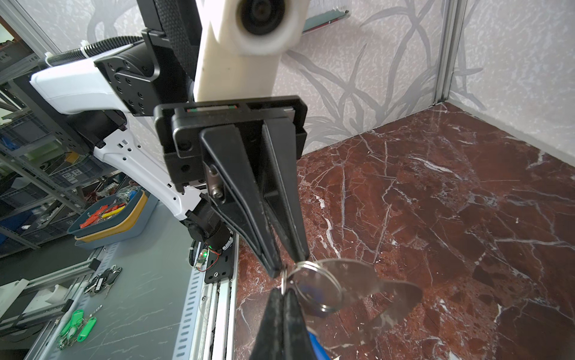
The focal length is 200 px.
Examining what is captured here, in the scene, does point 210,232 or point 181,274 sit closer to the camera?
point 210,232

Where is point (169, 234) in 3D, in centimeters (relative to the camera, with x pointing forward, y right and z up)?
(64.9, -35.2, -15.9)

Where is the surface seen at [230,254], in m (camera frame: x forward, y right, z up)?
(0.503, -0.123, -0.170)

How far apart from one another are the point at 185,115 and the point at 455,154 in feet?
2.002

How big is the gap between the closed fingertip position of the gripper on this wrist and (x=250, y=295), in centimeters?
38.2

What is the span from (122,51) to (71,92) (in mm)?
110

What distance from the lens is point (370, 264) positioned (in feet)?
1.279

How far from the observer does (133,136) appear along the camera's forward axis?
37.5 centimetres

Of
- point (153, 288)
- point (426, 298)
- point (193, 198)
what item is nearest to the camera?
point (426, 298)

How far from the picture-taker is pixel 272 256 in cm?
9.7

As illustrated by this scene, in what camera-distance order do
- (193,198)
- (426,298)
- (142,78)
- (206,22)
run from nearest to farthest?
(206,22)
(142,78)
(426,298)
(193,198)

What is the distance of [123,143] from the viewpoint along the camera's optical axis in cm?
36.2

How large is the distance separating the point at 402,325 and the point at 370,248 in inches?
4.97

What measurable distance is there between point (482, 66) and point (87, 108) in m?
0.854

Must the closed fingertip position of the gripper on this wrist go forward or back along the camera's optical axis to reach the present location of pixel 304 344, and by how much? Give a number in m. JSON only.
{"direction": "back", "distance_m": 0.033}

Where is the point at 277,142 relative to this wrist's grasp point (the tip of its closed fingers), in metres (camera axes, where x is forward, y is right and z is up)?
(0.026, -0.001, 0.072)

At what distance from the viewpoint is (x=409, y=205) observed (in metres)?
0.443

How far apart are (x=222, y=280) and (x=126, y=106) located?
38.4cm

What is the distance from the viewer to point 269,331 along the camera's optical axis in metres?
0.066

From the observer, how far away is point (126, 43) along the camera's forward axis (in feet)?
0.737

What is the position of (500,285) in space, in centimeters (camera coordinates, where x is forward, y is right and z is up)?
(30.7, 33.5, -14.7)

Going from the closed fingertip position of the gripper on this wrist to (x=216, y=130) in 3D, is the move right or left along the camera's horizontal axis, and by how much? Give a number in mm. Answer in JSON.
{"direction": "left", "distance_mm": 34}

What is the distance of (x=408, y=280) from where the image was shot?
0.351 meters

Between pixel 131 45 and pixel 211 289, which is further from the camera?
pixel 211 289

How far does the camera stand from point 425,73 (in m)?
0.652

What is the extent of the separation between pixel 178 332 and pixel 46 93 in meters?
0.442

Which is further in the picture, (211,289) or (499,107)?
(499,107)
